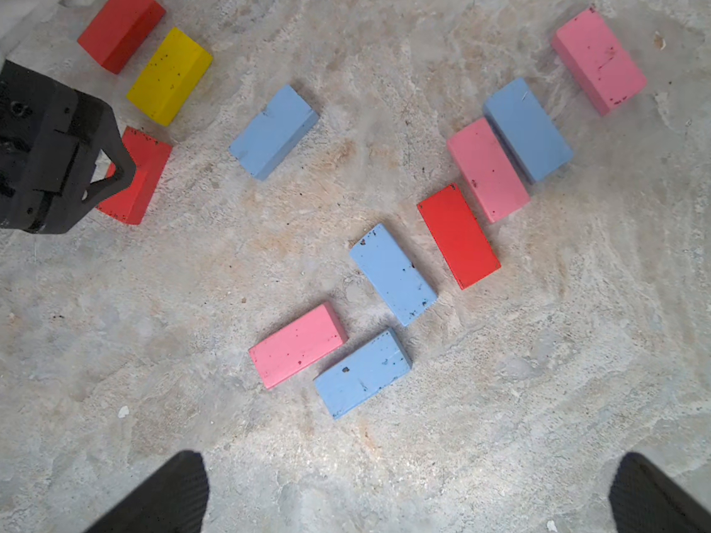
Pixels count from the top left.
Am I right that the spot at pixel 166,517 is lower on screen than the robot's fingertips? yes
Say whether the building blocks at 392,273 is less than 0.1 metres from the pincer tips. no
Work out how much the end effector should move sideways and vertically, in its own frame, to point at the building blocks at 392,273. 0.011 metres left; 0.063 metres down
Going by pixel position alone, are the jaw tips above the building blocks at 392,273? no
